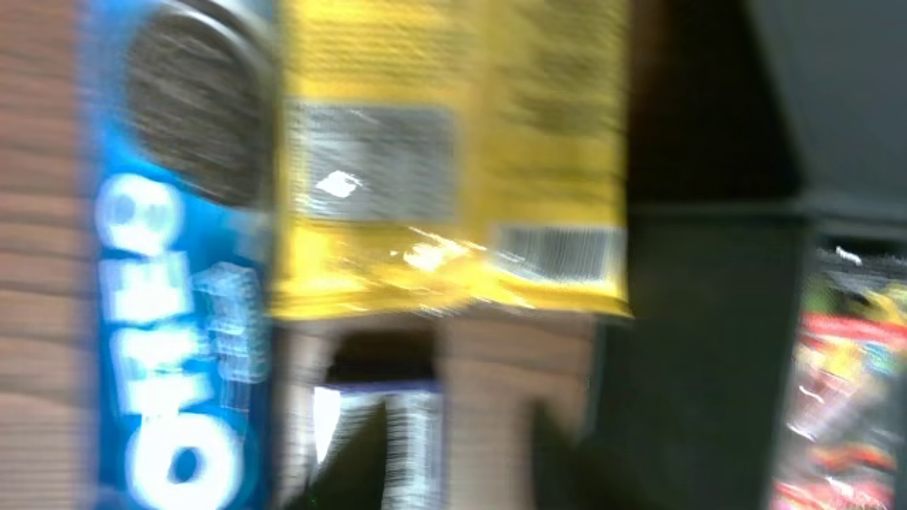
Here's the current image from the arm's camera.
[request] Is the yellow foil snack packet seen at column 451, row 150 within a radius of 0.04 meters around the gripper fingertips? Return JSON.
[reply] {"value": false}
